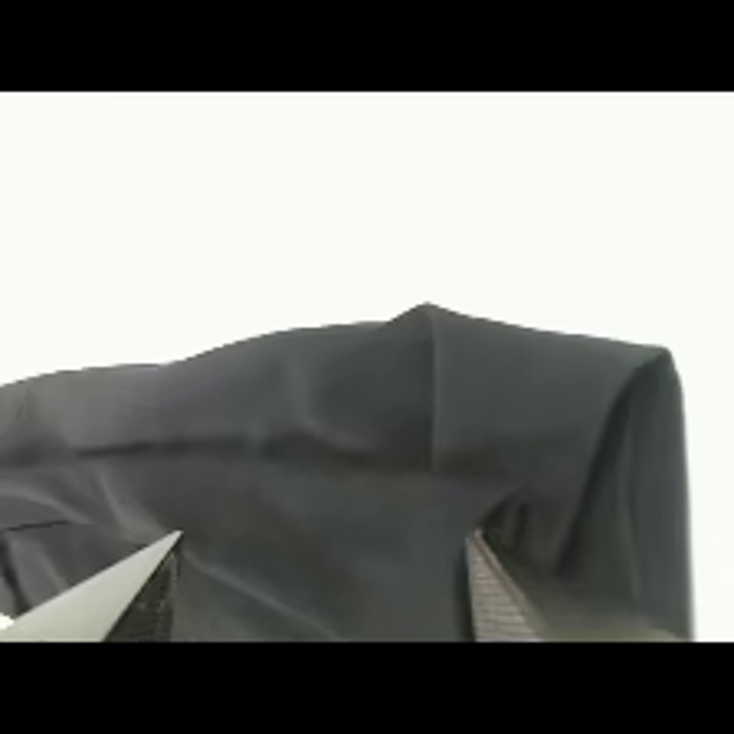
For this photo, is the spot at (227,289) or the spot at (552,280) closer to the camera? The spot at (552,280)
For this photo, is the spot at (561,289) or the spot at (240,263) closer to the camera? The spot at (561,289)
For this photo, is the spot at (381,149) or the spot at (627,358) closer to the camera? The spot at (627,358)
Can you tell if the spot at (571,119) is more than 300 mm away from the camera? No
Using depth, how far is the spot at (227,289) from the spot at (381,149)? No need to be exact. Roughly 92 mm
